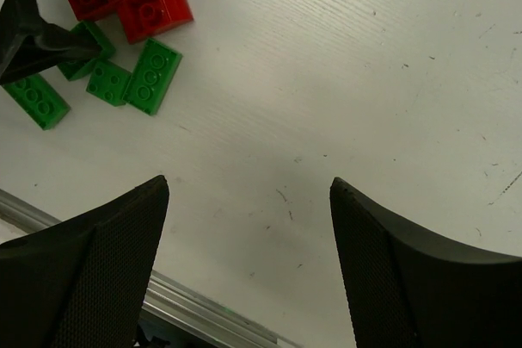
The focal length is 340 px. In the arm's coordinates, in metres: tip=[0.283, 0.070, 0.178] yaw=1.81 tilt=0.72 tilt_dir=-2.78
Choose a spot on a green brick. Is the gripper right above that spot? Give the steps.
Green brick: pixel (156, 67)
Where the gripper would land: (276, 132)
Offset right in the image ≈ -0.108 m
Offset up in the image ≈ 0.058 m
Image right, in the arm's axes = (cos(yaw), sin(yaw)) = (cos(1.81), sin(1.81)) = (-0.237, 0.972)
Image up, in the arm's axes = (-sin(yaw), cos(yaw)) = (-0.972, -0.237)
Move = offset right * image right + offset up * image up = -0.108 * (-0.237, 0.972) + 0.058 * (-0.972, -0.237) = (-0.031, -0.119) m
Goal = tip + move = (0.283, 0.070) + (-0.031, -0.119) = (0.252, -0.049) m
Length of the move = sqrt((-0.031)^2 + (-0.119)^2) = 0.123 m
Lined up (within 0.02 m)? 0.123 >= 0.02, so no
